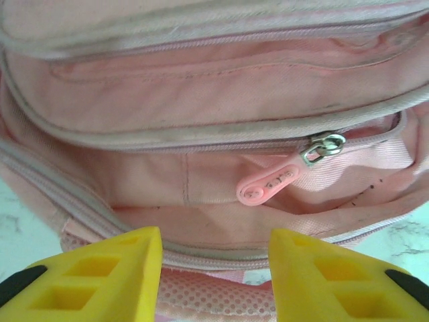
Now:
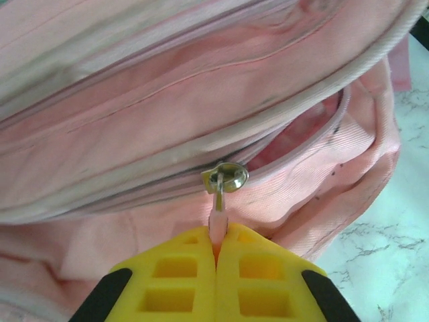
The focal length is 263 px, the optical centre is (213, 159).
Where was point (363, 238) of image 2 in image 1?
[412, 237]
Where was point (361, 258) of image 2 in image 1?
[407, 255]
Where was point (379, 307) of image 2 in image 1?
hidden
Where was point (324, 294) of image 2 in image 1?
on the gripper
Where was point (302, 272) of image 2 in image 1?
on the gripper
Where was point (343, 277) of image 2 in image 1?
hidden
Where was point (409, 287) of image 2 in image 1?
out of view
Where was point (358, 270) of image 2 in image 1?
[402, 266]
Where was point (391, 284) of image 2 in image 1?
out of view
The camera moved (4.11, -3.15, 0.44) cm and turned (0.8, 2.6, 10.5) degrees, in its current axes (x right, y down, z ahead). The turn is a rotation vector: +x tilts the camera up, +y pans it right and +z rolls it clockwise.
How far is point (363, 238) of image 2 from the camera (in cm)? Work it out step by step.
Same point in image 1: (412, 237)
Lens distortion: small
Corrected for the turn = (412, 237) rotated by (-0.8, -2.6, -10.5) degrees = (405, 203)
Parallax in x = 405 - 363 = 42 px
Pixels from centre = 405 - 213 = 192 px
Depth = (focal length · move right - pixels from centre · move ahead) / parallax = (263 · 4.11 - 192 · 0.44) / 42 = (1080.93 - 84.48) / 42 = 996.45 / 42 = 23.7 cm
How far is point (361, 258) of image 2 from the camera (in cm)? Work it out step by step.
Same point in image 1: (407, 255)
Lens distortion: small
Corrected for the turn = (407, 255) rotated by (-0.8, -2.6, -10.5) degrees = (404, 221)
Parallax in x = 404 - 361 = 43 px
Pixels from centre = 404 - 213 = 191 px
Depth = (focal length · move right - pixels from centre · move ahead) / parallax = (263 · 4.11 - 191 · 0.44) / 43 = (1080.93 - 84.04) / 43 = 996.89 / 43 = 23.2 cm
